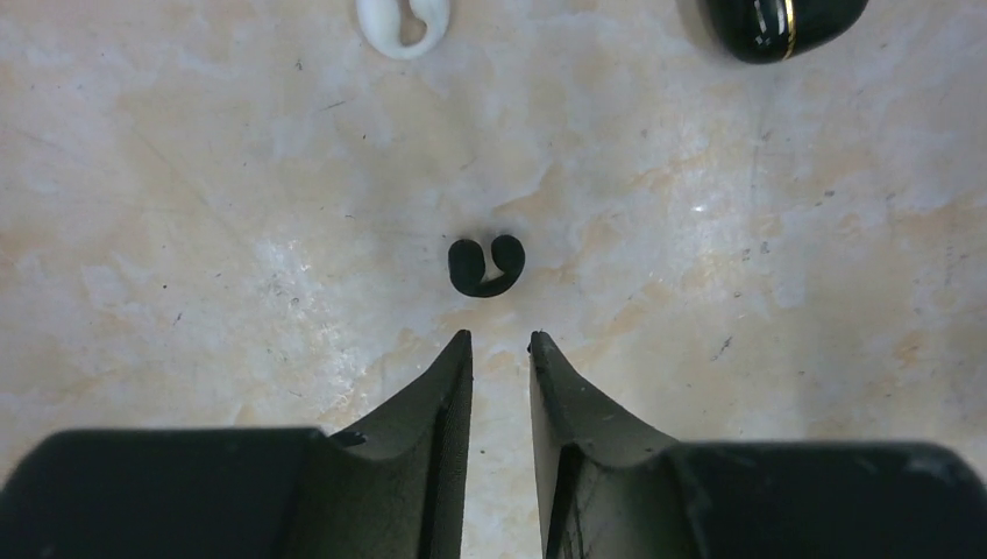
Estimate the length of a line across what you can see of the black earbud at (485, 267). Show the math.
Actual size ≈ 2.7 cm
Opposite edges: (449, 271), (524, 263)
Apparent size = sqrt((524 - 449)^2 + (271 - 263)^2) = 75 px
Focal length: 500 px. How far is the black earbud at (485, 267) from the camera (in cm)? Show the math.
Depth = focal length * actual size / apparent size = 500 * 2.7 / 75 = 18.0 cm
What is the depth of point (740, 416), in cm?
20.0
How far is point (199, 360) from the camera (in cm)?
19.0
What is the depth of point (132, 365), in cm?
19.0
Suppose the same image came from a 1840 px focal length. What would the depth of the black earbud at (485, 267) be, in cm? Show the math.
Depth = focal length * actual size / apparent size = 1840 * 2.7 / 75 = 66.2 cm
